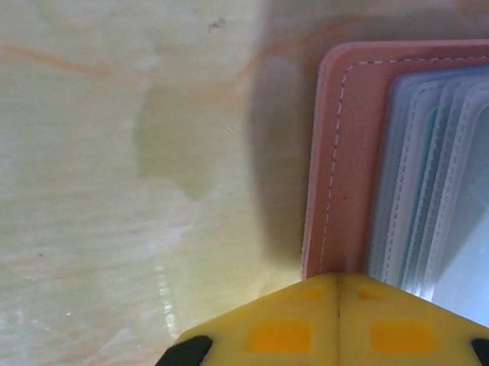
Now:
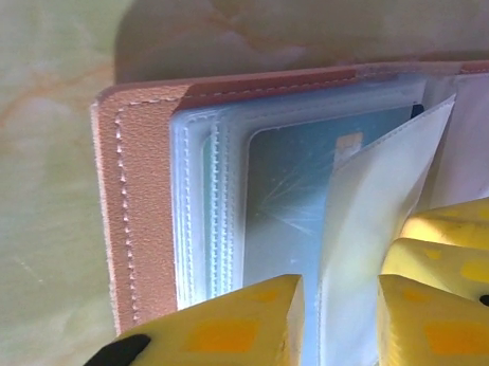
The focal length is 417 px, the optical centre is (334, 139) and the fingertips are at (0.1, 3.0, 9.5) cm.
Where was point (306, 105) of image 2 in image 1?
out of view
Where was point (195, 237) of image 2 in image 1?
[401, 218]
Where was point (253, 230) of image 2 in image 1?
[459, 214]
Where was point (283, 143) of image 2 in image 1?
out of view
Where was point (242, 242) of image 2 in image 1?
[448, 226]
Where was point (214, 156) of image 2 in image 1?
[437, 129]
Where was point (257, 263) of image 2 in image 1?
[452, 250]
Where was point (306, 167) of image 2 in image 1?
out of view
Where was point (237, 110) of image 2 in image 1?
[465, 79]
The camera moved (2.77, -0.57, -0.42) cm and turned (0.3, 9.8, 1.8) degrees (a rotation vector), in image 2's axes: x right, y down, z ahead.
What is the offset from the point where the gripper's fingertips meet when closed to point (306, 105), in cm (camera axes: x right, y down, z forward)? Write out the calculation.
Same point in image 1: out of view, so can't triangulate
Estimated depth ≈ 8.9 cm
Right of the camera = (x − centre x) × depth / focal length = (306 − 334) × 8.9 / 417 = -0.6 cm
Down from the camera = (y − centre y) × depth / focal length = (105 − 139) × 8.9 / 417 = -0.7 cm
Offset = (right, down, depth) − fingertips = (-0.6, -0.7, 8.9) − (0.1, 3.0, 9.5) = (-0.7, -3.7, -0.6) cm
Between the fingers? no
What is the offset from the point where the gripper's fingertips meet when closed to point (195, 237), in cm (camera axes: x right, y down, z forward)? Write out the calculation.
Same point in image 1: (401, 218)
Lens distortion: small
With the camera's turn undone = (401, 218) rotated by (-0.3, -9.8, -1.8) degrees = (332, 218)
Disparity in x = 332 − 195 = 137 px
Pixels from centre = 332 − 334 = -2 px
Depth = (focal length × move right − pixels from centre × move ahead) / disparity = (417 × 2.77 − (-2) × (-0.42)) / 137 = (1155.09 − 0.84) / 137 = 1154.25 / 137 = 8.4 cm
Right of the camera = (x − centre x) × depth / focal length = (195 − 334) × 8.4 / 417 = -2.8 cm
Down from the camera = (y − centre y) × depth / focal length = (237 − 139) × 8.4 / 417 = 2.0 cm
Offset = (right, down, depth) − fingertips = (-2.8, 2.0, 8.4) − (0.1, 3.0, 9.5) = (-2.9, -1.0, -1.1) cm
Between the fingers? maybe
